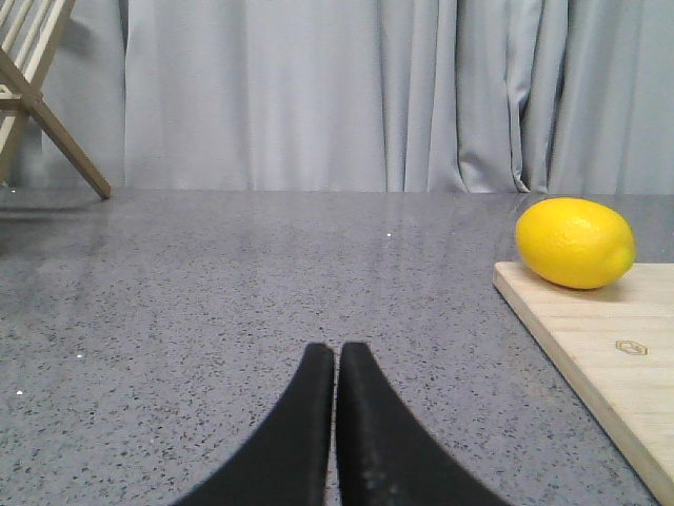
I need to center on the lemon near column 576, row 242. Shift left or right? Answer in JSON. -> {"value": "right"}
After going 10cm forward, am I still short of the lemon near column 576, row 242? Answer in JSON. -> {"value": true}
